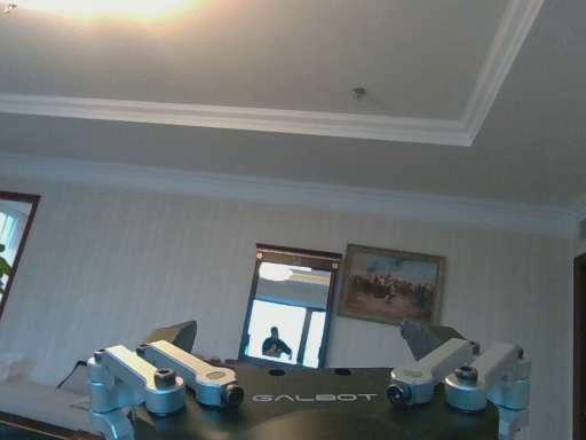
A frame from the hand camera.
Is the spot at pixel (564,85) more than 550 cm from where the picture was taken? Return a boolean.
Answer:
False
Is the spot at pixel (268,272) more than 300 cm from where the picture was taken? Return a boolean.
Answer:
True
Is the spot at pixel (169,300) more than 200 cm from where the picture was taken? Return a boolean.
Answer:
True
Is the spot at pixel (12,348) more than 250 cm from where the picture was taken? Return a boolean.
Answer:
True
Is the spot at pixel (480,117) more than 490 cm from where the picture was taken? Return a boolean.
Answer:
False
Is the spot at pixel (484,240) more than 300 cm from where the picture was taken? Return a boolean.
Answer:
True
